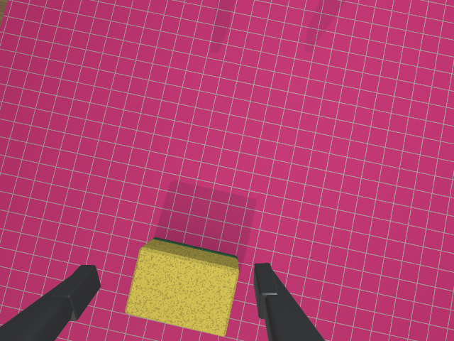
The sponge is located 7.7 cm from the end effector's fingertips.
Counting only the direction the gripper points, the point at (x=13, y=13) is ahead of the jaw tips by 17.0 cm.
Comparing the point at (x=258, y=133) with the point at (x=428, y=325), the fingertips are nearer to the point at (x=258, y=133).
To line the gripper up with the point at (x=13, y=13), it needs to move 19.8 cm to the left.
